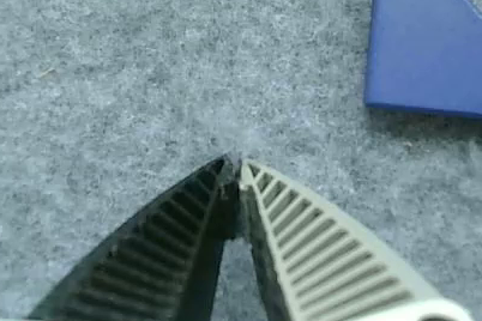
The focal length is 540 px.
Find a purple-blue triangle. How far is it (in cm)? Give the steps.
Location: (437, 59)
Edge pixels: (377, 105), (481, 15)
Apparent span = sqrt((481 - 377)^2 + (105 - 15)^2) = 138 px
True span: about 3.1 cm
Distance = focal length * true span / apparent span = 540 * 3.1 / 138 = 12.1 cm
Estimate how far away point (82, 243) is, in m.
0.13
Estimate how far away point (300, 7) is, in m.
0.14
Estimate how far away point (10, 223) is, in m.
0.14
